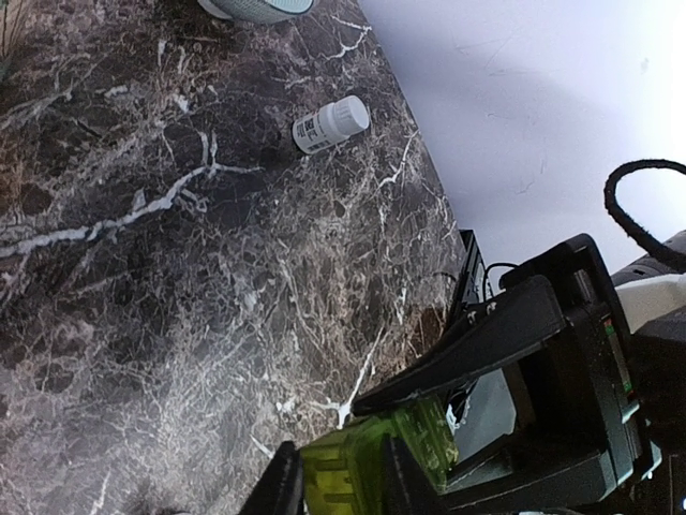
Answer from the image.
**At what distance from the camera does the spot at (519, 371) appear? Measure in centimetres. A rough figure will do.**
14 centimetres

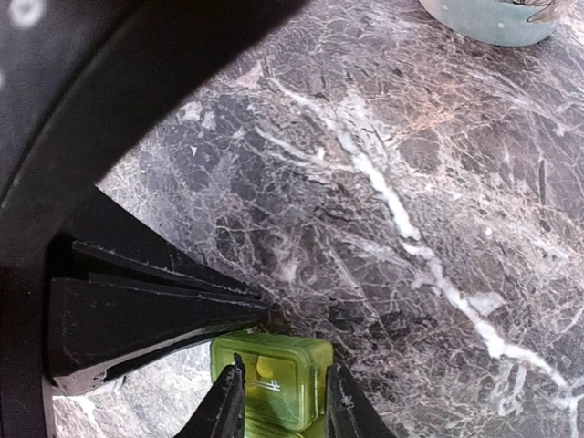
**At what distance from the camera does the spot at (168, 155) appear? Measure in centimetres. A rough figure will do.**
15 centimetres

